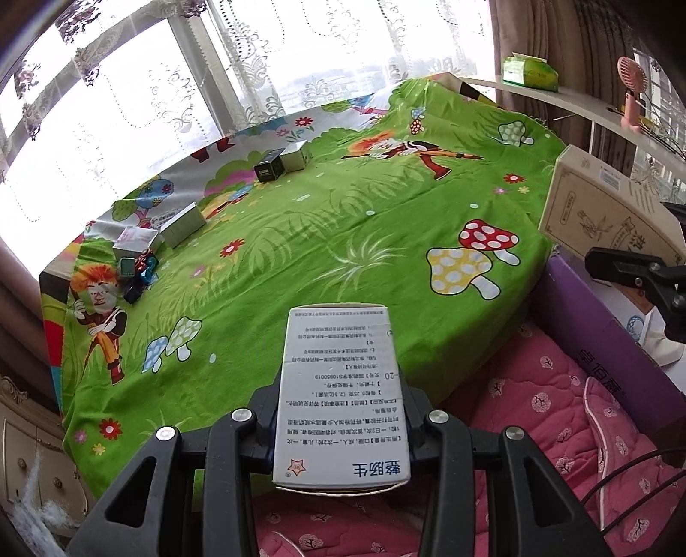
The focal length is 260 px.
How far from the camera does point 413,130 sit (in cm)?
44.0

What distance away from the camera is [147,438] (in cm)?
18.2

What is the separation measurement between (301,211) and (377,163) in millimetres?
161

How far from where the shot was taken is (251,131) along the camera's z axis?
52.9 cm

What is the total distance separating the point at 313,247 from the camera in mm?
284

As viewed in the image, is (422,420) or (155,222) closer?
(422,420)

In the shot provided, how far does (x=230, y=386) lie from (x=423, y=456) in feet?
0.59

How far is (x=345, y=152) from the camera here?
18.05 inches

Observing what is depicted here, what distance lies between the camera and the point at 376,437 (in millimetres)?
68

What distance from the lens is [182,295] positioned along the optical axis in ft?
0.99

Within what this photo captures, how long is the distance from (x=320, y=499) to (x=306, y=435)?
20.1cm

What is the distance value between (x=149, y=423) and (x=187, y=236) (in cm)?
34.2

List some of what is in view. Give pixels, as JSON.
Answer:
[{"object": "green tissue pack", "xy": [529, 70]}, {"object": "pink handheld fan", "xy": [630, 92]}]

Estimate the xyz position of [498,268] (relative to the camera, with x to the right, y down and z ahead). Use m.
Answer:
(0.141, -0.024, 0.202)

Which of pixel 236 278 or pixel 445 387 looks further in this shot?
pixel 236 278

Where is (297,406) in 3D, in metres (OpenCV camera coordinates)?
(-0.013, 0.034, 0.075)

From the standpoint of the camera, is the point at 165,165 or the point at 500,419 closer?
the point at 500,419

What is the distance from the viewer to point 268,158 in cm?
45.2
